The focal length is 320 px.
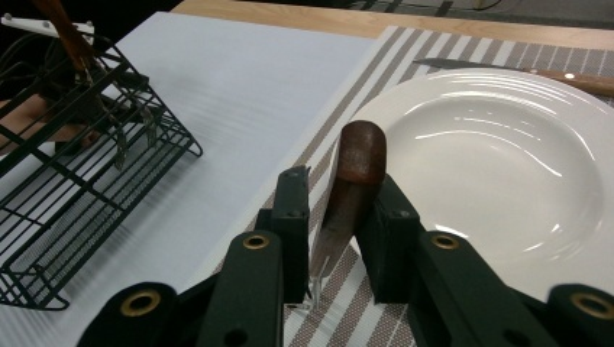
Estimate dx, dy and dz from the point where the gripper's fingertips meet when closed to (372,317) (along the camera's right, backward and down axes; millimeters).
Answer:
(38, -105, 92)

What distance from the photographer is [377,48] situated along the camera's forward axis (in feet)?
1.26

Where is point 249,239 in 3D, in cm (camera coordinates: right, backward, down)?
(-1.3, -7.2, 1.5)

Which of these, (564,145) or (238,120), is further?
(238,120)

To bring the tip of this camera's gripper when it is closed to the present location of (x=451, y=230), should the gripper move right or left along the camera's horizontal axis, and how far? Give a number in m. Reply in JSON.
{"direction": "right", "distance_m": 0.098}

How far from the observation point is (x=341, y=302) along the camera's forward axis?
8.99 inches

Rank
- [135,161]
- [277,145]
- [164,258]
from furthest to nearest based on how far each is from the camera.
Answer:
[135,161] → [277,145] → [164,258]

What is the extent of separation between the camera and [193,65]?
47.1 centimetres

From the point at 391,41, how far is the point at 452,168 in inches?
8.11

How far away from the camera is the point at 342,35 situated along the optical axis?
0.42 m

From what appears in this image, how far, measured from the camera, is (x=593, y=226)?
19.4cm

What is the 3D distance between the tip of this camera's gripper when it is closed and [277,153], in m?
0.22

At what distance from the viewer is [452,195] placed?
0.802 feet

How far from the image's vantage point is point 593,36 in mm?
318

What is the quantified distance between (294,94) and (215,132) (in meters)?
0.10

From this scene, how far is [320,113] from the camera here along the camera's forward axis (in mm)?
346

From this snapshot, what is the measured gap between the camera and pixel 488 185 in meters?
0.24

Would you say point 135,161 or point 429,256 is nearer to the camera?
point 429,256

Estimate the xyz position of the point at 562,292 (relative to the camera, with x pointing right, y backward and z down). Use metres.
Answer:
(0.048, -0.058, 0.022)

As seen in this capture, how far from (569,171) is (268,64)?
0.34m

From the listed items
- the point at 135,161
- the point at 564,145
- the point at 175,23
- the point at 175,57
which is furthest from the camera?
the point at 175,23

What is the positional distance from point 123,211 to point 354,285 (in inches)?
8.66

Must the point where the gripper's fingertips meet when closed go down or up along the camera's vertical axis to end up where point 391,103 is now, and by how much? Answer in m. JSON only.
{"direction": "up", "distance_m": 0.072}

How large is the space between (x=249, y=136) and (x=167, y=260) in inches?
6.03

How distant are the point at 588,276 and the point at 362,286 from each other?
132 millimetres

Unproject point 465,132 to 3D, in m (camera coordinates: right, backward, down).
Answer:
(0.138, -0.271, -0.036)

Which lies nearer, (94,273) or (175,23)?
(94,273)
